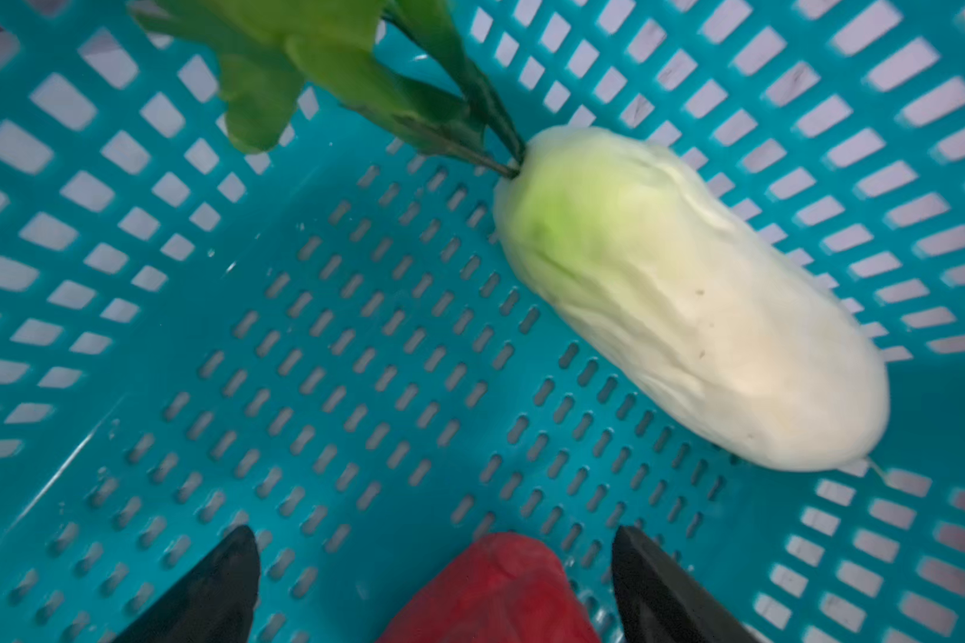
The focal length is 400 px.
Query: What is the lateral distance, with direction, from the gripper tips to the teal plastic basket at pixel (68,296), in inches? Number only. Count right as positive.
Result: -3.3
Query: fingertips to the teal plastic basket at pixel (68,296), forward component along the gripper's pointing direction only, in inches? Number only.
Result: 0.9
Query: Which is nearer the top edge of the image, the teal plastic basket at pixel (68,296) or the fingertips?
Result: the teal plastic basket at pixel (68,296)
